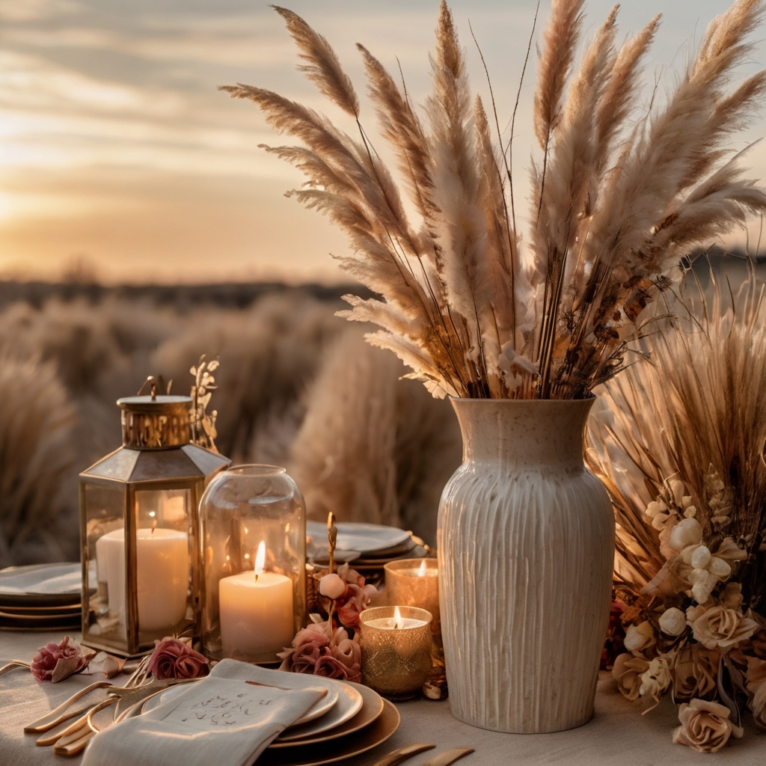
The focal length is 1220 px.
width check, the candle under glass dome located at (252, 563) vs 7 cm: is it wider

yes

I need the width of the white ceramic vase.

16 cm

Is the brass lantern located at (144, 529) bigger than the candle under glass dome located at (252, 563), or the other way around?

the brass lantern

How long is the white ceramic vase physically?

31 cm

